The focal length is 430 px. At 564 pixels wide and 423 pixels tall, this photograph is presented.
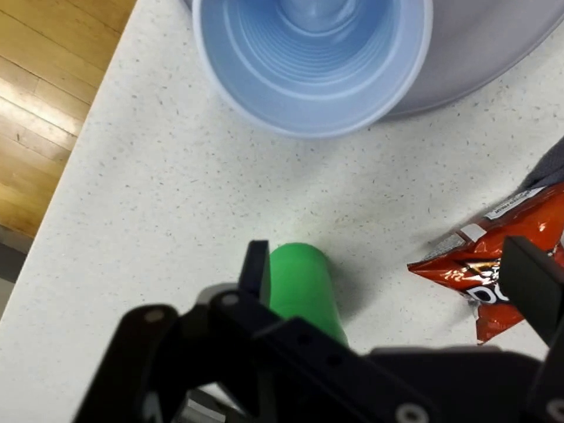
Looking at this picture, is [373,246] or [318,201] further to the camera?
[373,246]

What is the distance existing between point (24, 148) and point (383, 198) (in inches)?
51.78

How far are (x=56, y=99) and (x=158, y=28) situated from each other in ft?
3.68

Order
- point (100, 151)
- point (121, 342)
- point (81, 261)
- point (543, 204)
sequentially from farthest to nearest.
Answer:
point (81, 261) > point (100, 151) > point (543, 204) > point (121, 342)

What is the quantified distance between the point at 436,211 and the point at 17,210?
149.4 centimetres

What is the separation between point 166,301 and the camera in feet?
1.42

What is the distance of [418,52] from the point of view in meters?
0.17

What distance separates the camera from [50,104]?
4.093ft

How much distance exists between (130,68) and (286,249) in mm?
188

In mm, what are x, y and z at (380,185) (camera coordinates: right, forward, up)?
(80, 346, 21)

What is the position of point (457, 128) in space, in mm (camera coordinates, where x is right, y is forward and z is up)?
(131, 314, 62)

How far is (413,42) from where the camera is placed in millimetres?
168

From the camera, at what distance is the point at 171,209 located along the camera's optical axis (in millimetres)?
370

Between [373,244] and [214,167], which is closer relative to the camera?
[214,167]

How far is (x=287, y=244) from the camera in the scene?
1.262 feet

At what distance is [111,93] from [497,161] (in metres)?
0.29

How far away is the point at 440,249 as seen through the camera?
1.097 ft

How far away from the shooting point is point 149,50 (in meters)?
0.29

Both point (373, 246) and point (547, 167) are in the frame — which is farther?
point (373, 246)

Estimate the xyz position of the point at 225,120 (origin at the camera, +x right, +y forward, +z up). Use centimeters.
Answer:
(-4.1, 32.0, 6.8)

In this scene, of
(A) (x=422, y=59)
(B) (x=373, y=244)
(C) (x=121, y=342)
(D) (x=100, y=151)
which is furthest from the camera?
(B) (x=373, y=244)

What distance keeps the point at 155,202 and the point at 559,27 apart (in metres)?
0.32

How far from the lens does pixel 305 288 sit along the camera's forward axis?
32.7 centimetres
